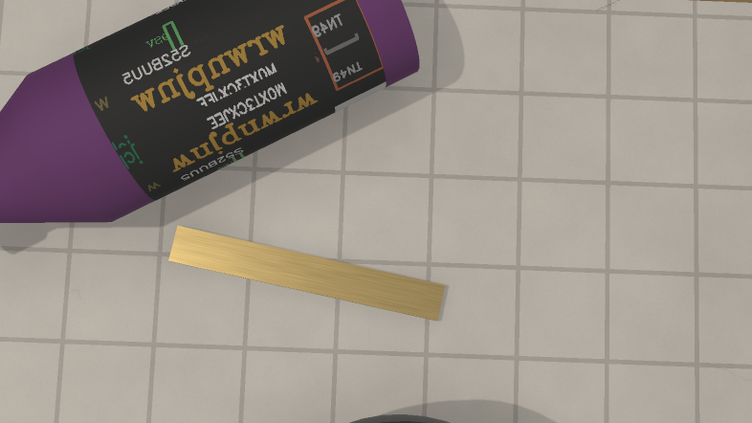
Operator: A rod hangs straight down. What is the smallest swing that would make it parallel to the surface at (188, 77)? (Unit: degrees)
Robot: 80
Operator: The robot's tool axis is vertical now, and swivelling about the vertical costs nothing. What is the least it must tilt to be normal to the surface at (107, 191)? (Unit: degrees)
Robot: 56
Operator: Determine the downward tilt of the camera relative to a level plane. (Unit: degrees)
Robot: 82
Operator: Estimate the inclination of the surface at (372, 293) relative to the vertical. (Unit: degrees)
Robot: 90
